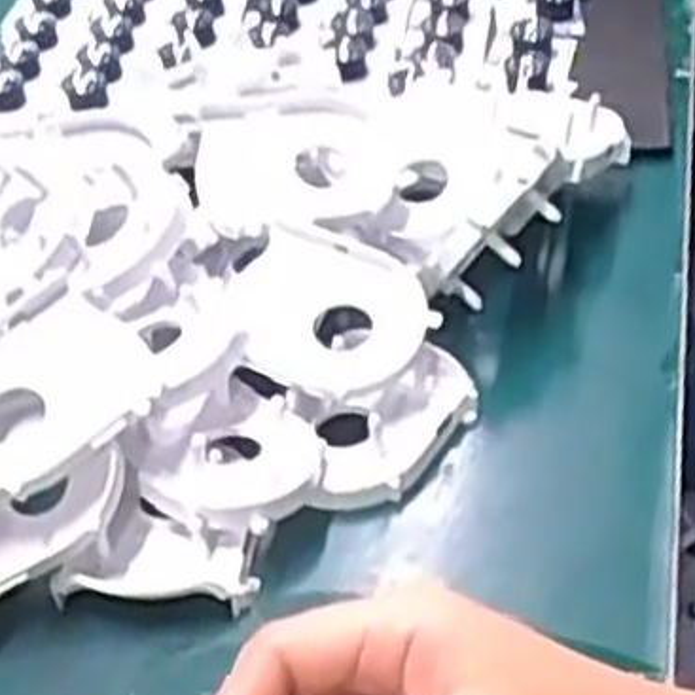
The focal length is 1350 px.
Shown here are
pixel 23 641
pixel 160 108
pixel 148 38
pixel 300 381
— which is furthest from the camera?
pixel 148 38

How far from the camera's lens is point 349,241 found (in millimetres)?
543

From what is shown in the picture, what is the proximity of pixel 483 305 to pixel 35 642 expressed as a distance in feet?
0.762

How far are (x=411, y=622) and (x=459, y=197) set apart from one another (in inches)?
11.25

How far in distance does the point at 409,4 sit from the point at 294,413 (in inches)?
13.82

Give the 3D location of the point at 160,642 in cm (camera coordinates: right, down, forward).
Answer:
(-6.4, 10.0, 45.4)

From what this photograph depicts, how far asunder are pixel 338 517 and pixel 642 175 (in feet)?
0.812

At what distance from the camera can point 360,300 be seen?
53.4 centimetres

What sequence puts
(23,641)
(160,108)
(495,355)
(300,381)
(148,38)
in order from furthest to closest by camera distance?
(148,38)
(160,108)
(495,355)
(300,381)
(23,641)

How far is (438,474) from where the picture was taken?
1.676 feet

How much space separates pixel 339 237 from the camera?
0.544 m

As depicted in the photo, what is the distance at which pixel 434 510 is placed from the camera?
49.1 centimetres

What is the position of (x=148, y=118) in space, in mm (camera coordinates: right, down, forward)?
(-92, -106, 653)

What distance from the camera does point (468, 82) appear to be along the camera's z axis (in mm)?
696

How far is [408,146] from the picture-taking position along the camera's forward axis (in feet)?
1.971

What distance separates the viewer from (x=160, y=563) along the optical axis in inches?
18.52

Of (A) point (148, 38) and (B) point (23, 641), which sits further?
(A) point (148, 38)

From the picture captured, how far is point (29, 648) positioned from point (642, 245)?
1.043 feet

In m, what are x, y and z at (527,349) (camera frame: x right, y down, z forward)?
(0.076, 0.001, 0.572)

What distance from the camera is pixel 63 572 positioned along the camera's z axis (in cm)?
46.8

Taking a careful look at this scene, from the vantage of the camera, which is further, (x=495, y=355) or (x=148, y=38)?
(x=148, y=38)

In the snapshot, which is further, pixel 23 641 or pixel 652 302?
pixel 652 302

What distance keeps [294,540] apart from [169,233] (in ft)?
0.412
